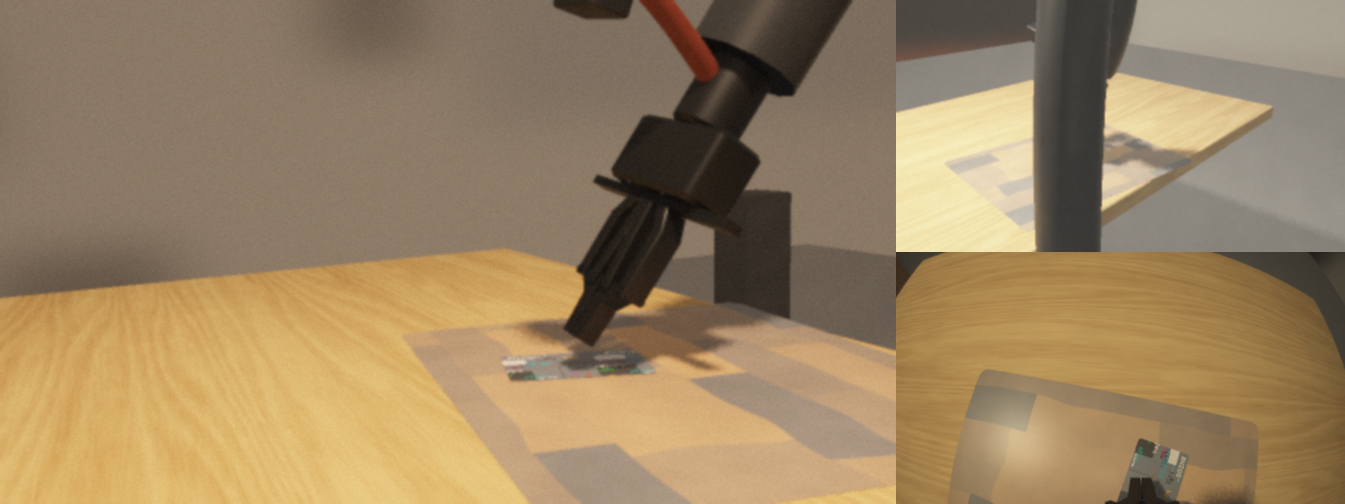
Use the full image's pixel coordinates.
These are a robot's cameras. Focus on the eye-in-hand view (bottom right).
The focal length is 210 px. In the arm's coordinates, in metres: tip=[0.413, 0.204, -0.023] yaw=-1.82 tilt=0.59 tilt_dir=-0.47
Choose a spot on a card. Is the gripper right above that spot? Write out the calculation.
Card: pixel (1160, 469)
Going straight down, the gripper lands at: (1136, 482)
Gap right in the image ≈ 0.024 m
Gap up in the image ≈ 0.012 m
Image right, in the arm's axes = (cos(yaw), sin(yaw)) = (cos(-1.82), sin(-1.82)) = (-0.247, -0.969)
Image up, in the arm's axes = (-sin(yaw), cos(yaw)) = (0.969, -0.247)
Move = gap right × image right + gap up × image up = 0.024 × (-0.247, -0.969) + 0.012 × (0.969, -0.247) = (0.006, -0.026) m
New position = tip + move = (0.413, 0.204) + (0.006, -0.026) = (0.419, 0.178) m
Length of the move = √(0.006² + (-0.026)²) = 0.027 m
Lined up (within 0.02 m)? 0.027 ≥ 0.02, so no
